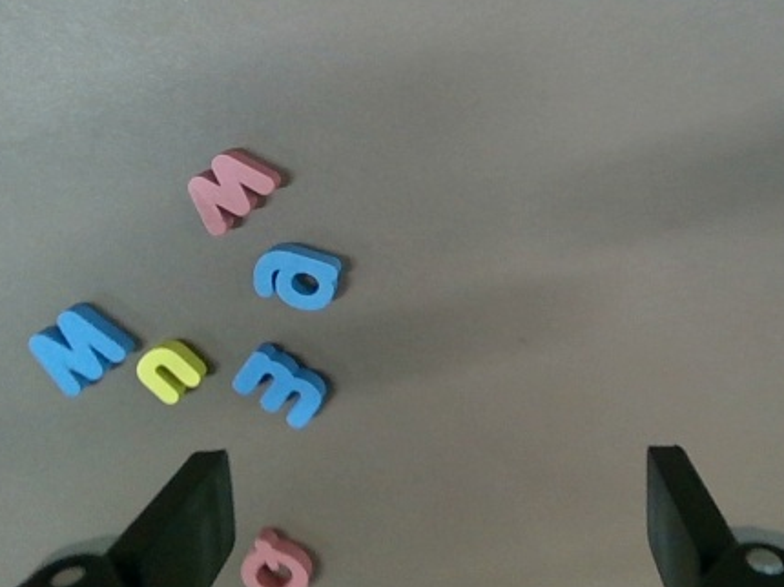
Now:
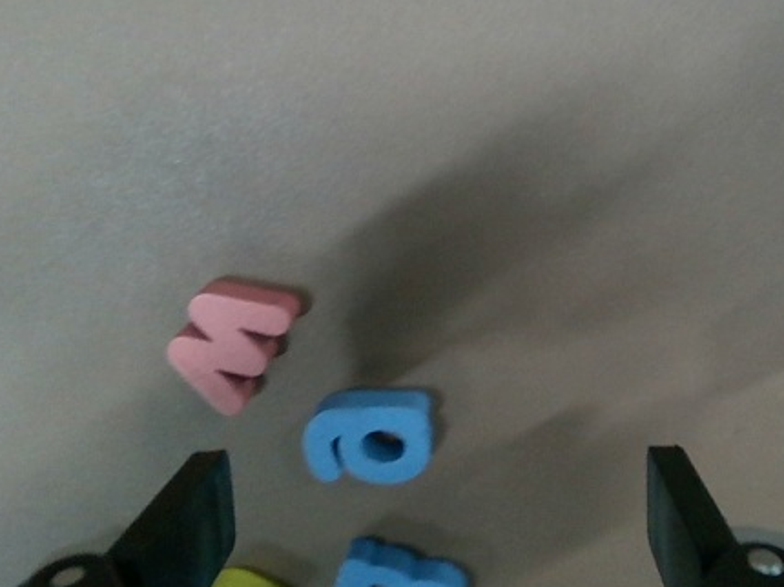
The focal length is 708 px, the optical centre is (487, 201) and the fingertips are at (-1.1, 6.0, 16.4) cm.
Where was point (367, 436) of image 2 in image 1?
[297, 275]
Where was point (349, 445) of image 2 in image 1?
[283, 277]
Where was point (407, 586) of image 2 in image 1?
[289, 380]
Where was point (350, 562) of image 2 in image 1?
[258, 354]
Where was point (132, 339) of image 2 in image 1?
[165, 169]
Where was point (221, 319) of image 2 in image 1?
[230, 174]
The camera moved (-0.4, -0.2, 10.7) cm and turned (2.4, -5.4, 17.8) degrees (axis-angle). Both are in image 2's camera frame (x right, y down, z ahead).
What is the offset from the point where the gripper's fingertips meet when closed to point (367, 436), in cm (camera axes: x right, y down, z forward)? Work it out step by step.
Same point in image 1: (297, 275)
Lens distortion: small
Corrected for the turn = (297, 275) rotated by (-2.4, 5.4, -17.8) degrees = (401, 347)
Disparity in y = 347 - 436 = -89 px
Pixels from centre = 347 - 201 = 146 px
Depth = (focal length * move down - pixels from centre * move ahead) / disparity = (708 * (-0.2) - 146 * 10.7) / (-89) = (-141.6 - 1562.2) / (-89) = -1703.8 / (-89) = 19.1 cm
Right of the camera = (x - centre x) * depth / focal length = (367 - 487) * 19.1 / 708 = -3.2 cm
Down from the camera = (y - centre y) * depth / focal length = (436 - 201) * 19.1 / 708 = 6.3 cm
From the fingertips = (right, down, depth) - fingertips = (-3.2, 6.3, 19.1) - (-1.1, 6.0, 16.4) = (-2.1, 0.3, 2.7) cm
Is that point where the fingertips would close? no
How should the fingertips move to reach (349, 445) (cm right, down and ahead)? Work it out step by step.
Same point in image 1: (283, 277)
Lens distortion: small
Corrected for the turn = (283, 277) rotated by (-2.4, 5.4, -17.8) degrees = (388, 353)
Disparity in y = 353 - 445 = -92 px
Pixels from centre = 353 - 201 = 152 px
Depth = (focal length * move down - pixels from centre * move ahead) / disparity = (708 * (-0.2) - 152 * 10.7) / (-92) = (-141.6 - 1626.4) / (-92) = -1768 / (-92) = 19.2 cm
Right of the camera = (x - centre x) * depth / focal length = (349 - 487) * 19.2 / 708 = -3.7 cm
Down from the camera = (y - centre y) * depth / focal length = (445 - 201) * 19.2 / 708 = 6.6 cm
From the fingertips = (right, down, depth) - fingertips = (-3.7, 6.6, 19.2) - (-1.1, 6.0, 16.4) = (-2.6, 0.6, 2.8) cm
Is that point where the fingertips would close? no
